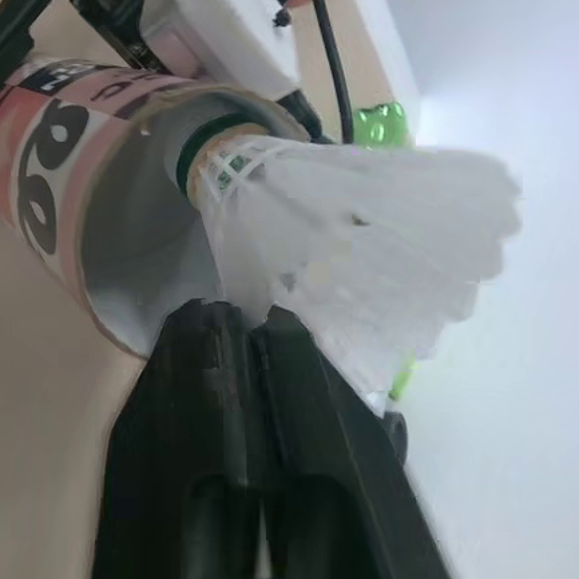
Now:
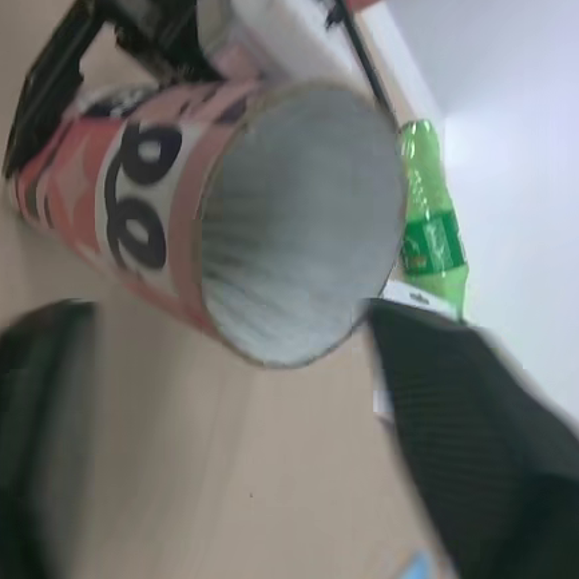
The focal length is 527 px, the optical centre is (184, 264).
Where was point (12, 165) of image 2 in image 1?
out of view
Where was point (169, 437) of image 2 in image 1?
[103, 401]
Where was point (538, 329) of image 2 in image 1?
[478, 316]
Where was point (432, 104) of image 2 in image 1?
[409, 85]
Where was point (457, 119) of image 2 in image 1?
[432, 102]
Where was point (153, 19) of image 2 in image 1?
out of view
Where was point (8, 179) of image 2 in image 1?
out of view
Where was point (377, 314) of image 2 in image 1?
on the gripper
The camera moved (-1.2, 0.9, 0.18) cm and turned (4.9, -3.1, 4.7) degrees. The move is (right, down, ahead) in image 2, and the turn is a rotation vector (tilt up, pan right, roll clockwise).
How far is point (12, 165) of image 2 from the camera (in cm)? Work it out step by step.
In image 1: out of view, so can't triangulate
Depth: about 19.6 cm
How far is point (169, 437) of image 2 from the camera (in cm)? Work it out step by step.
In image 1: (103, 401)
Lens distortion: small
Corrected for the turn = (103, 401) rotated by (-4.9, 3.1, -4.7) degrees = (144, 454)
Shift in x = 144 - 169 = -25 px
Pixels from centre = 144 - 184 = -40 px
Depth = (focal length * move right - pixels from centre * move ahead) / shift = (527 * (-1.2) - (-40) * 0.18) / (-25) = (-632.4 - (-7.2)) / (-25) = -625.2 / (-25) = 25.0 cm
